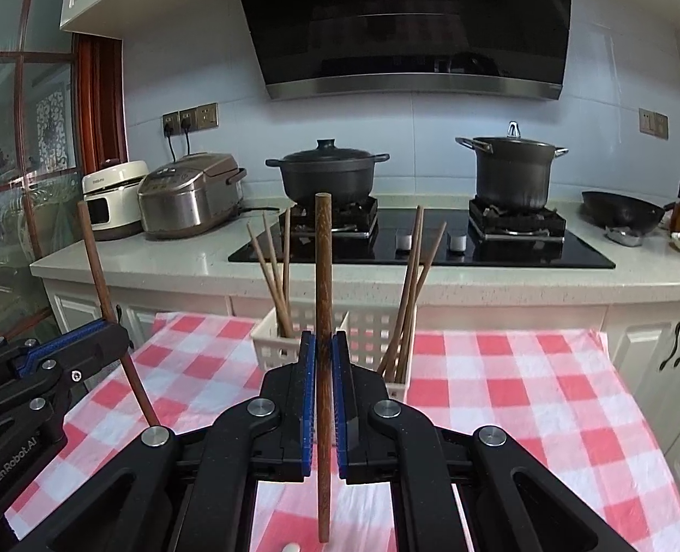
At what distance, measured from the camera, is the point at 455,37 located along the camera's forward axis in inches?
27.26

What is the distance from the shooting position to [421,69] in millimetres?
791

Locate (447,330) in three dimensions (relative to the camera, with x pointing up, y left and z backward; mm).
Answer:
(-95, -185, -556)

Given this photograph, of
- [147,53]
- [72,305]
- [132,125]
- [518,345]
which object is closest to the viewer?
[518,345]

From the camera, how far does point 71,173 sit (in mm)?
1038

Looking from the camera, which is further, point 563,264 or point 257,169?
point 257,169

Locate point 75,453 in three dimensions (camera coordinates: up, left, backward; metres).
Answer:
(-0.238, 0.337, -0.289)

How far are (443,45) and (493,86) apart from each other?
19.1cm

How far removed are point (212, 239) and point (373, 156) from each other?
457 mm

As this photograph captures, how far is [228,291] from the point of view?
1.960 ft

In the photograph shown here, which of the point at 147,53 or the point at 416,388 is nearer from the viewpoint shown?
the point at 416,388

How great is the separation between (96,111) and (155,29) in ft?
1.430

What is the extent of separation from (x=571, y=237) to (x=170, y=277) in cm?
90.8

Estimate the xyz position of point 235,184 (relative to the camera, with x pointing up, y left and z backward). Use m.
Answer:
(0.277, 0.316, -0.961)

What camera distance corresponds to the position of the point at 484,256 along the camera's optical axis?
23.76 inches

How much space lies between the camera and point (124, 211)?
35.27 inches

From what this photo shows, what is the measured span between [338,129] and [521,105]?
617mm

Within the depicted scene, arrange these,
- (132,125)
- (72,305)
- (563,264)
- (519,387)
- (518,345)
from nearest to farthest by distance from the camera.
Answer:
(519,387)
(518,345)
(563,264)
(72,305)
(132,125)

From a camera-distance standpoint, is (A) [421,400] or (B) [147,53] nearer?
(A) [421,400]

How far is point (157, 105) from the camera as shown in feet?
3.530

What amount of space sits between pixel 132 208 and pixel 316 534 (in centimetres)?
103.4

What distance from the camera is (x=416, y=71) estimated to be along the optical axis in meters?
0.800

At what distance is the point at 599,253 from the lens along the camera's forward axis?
0.572 m
